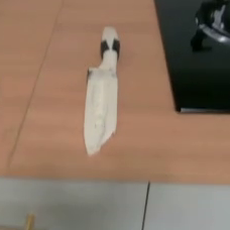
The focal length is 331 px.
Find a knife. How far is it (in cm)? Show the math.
Pixel: (101, 100)
Edges: (86, 90), (117, 91)
Size in the image = sqrt((117 - 86)^2 + (91 - 90)^2) = 31 px
True size: about 4.1 cm
Depth = focal length * true size / size in the image = 331 * 4.1 / 31 = 43.8 cm
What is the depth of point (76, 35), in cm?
55.7
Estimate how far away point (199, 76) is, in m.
0.465
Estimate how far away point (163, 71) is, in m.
0.481
